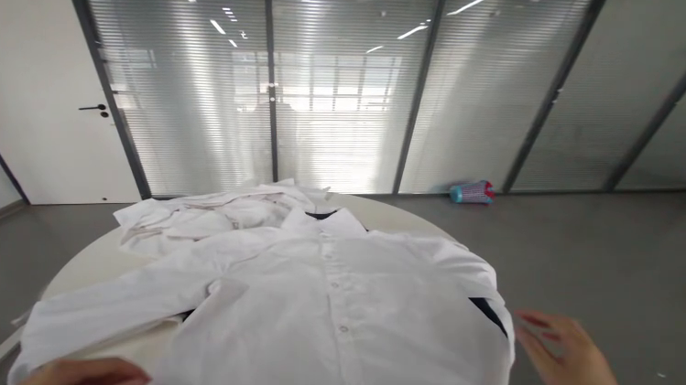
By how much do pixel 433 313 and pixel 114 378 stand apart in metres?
0.388

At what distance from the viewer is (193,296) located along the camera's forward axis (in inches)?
15.72

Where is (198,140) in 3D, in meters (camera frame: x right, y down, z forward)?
(-1.540, -0.731, 2.947)

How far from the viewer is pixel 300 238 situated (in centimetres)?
59.9

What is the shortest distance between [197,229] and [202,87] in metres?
3.571

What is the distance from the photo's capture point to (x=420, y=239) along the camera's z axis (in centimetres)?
62.6

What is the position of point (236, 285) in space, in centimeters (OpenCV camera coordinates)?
(-17.5, 20.3, 44.9)

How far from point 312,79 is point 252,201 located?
516.9 cm

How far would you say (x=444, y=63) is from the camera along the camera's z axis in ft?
7.809

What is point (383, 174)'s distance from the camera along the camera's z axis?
2.681 meters

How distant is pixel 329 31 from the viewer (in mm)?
4422

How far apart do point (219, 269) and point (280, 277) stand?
0.110m

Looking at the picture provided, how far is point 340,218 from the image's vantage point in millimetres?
674

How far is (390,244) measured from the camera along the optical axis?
0.604 metres

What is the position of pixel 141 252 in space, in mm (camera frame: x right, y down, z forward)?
(-416, 164, 541)

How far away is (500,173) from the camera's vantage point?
2.673 m
